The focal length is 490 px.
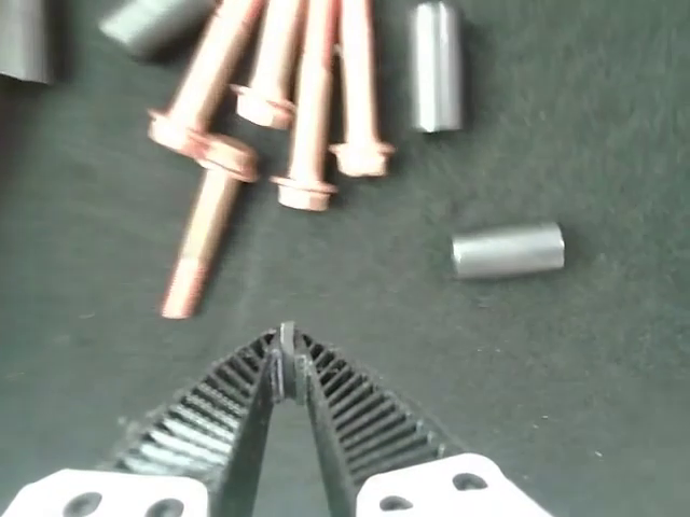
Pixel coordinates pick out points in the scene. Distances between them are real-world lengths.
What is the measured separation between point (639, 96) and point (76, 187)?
192mm

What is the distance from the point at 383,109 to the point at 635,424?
145 mm

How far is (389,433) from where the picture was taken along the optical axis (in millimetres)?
90

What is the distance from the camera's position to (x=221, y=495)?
0.076 m

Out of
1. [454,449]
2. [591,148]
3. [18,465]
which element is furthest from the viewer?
[18,465]

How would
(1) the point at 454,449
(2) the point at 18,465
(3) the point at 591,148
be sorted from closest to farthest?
(1) the point at 454,449
(3) the point at 591,148
(2) the point at 18,465

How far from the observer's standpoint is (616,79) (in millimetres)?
147

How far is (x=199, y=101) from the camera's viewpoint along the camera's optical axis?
0.164 meters

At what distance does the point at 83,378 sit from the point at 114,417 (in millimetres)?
22

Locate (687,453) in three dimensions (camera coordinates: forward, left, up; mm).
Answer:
(179, -130, -75)

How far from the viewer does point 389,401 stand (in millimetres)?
97

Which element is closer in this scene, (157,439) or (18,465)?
(157,439)

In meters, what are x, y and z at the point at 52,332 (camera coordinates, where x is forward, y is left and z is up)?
(0.204, 0.118, -0.034)

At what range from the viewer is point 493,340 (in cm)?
17.6

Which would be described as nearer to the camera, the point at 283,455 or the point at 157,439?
the point at 157,439

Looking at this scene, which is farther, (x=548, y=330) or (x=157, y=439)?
(x=548, y=330)

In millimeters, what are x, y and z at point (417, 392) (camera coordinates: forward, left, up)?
(188, -31, -54)

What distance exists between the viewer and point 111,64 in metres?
0.167

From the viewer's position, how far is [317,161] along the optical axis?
166 mm

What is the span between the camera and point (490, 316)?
0.174 m

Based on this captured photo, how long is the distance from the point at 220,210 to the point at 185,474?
4.31 inches

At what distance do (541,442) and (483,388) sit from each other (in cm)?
3.2
